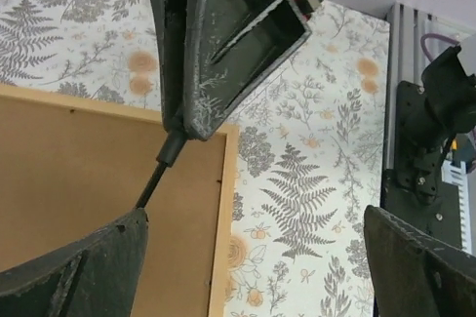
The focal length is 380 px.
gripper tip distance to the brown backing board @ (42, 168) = 36.0 centimeters.
